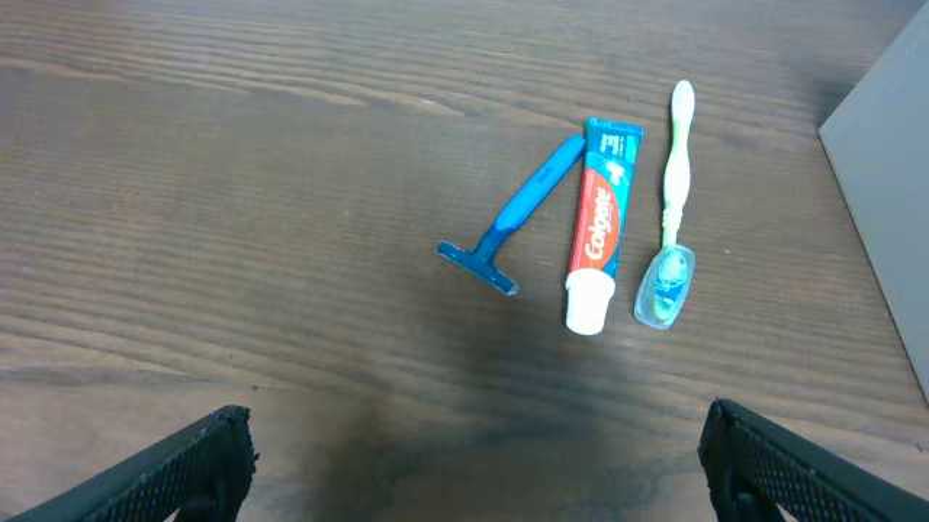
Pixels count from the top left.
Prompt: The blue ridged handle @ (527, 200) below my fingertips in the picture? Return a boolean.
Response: false

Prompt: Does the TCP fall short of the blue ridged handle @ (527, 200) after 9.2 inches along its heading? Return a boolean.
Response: false

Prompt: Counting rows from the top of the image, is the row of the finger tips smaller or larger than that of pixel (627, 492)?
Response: smaller

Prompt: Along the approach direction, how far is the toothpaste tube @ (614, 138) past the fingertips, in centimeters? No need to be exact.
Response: 20 centimeters

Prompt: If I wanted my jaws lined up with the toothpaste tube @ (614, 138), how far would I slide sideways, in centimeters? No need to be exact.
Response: right 8 centimeters

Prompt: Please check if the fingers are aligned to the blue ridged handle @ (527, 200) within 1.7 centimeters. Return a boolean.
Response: false

